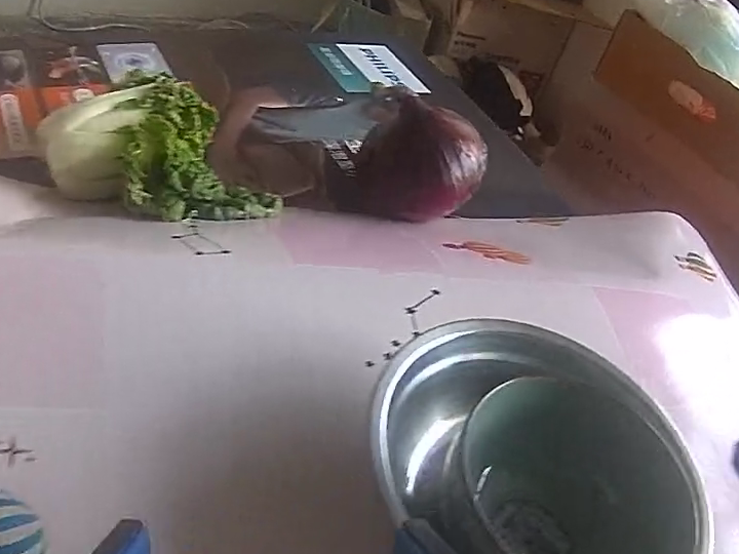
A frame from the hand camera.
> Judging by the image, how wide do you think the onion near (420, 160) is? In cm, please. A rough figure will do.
9 cm
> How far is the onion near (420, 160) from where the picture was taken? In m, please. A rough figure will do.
0.53 m
